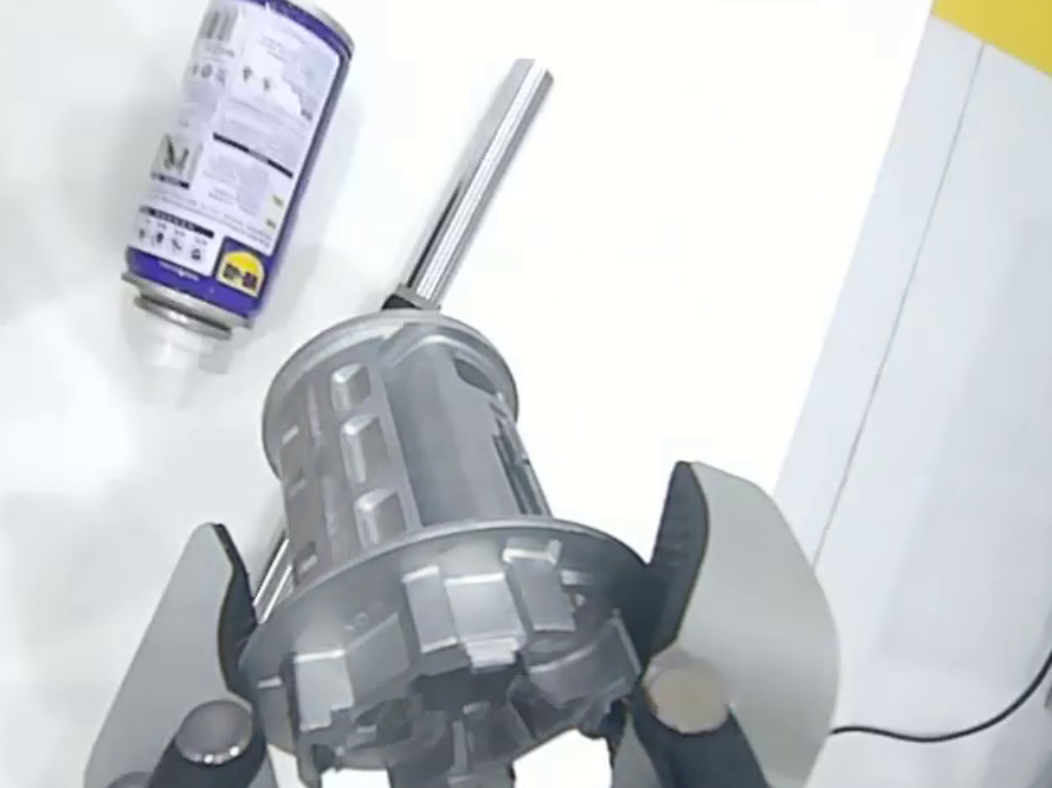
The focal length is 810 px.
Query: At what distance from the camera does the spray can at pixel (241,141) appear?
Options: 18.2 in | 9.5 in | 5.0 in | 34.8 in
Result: 9.5 in
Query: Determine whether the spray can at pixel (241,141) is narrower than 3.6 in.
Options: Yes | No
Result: Yes
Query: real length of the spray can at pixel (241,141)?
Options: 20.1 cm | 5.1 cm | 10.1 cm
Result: 10.1 cm
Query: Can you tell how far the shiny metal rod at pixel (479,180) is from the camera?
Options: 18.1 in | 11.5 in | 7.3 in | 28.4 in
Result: 11.5 in
